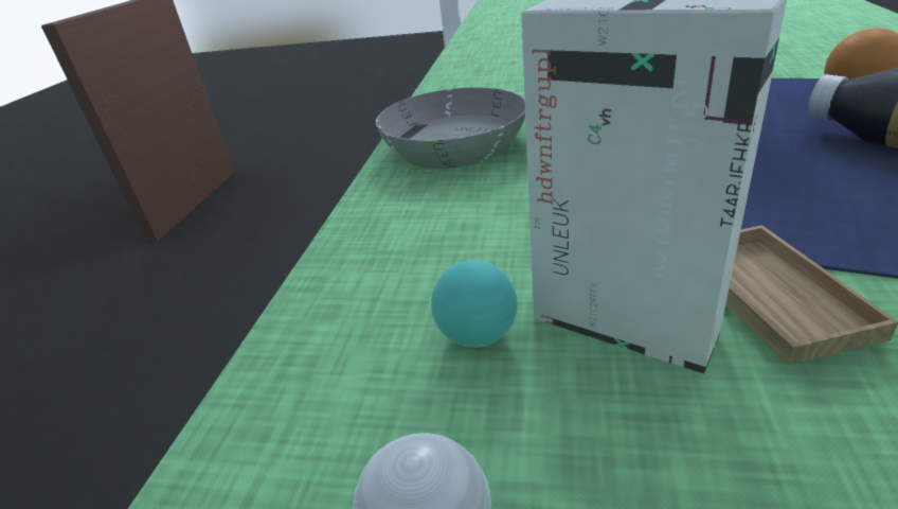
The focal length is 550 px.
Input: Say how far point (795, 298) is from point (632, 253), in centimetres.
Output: 9.7
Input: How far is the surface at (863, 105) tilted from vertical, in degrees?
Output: 14
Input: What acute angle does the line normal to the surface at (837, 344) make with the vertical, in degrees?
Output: 90
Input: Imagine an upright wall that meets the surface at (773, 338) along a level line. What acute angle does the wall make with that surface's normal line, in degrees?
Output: 89
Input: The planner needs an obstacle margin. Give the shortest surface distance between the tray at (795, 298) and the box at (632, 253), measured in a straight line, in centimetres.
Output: 1.5
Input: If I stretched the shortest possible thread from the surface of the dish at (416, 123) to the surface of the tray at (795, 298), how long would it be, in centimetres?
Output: 17.1
